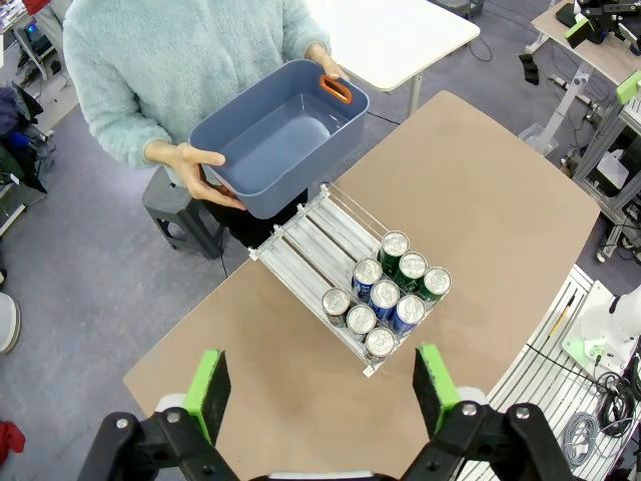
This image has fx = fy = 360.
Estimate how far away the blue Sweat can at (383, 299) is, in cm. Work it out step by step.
Real size ≈ 4.7 cm
Edge pixels: (371, 294), (396, 305)
Size in the image = √((396 − 371)² + (305 − 294)²) = 27 px
Depth = focal length × real size ÷ size in the image = 360 × 4.7 ÷ 27 = 62.7 cm
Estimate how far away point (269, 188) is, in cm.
54.5
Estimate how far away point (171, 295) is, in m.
1.739
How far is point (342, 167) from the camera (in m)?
2.004
